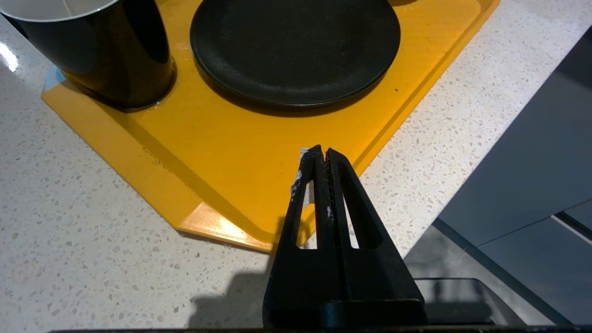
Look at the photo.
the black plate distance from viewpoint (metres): 0.293
